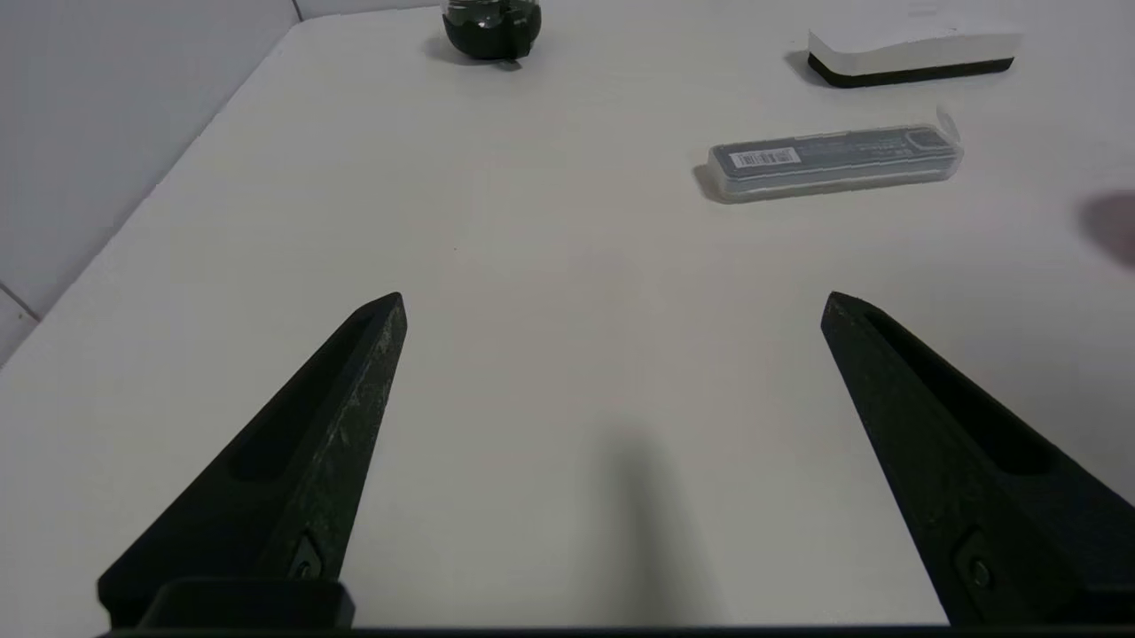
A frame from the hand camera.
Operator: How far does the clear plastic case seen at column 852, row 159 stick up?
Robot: 17 millimetres
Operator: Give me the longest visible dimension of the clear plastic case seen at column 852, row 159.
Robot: 129 millimetres
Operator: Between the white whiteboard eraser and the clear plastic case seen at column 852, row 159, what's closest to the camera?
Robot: The clear plastic case
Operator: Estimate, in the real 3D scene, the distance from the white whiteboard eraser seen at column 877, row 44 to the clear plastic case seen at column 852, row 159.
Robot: 122 millimetres
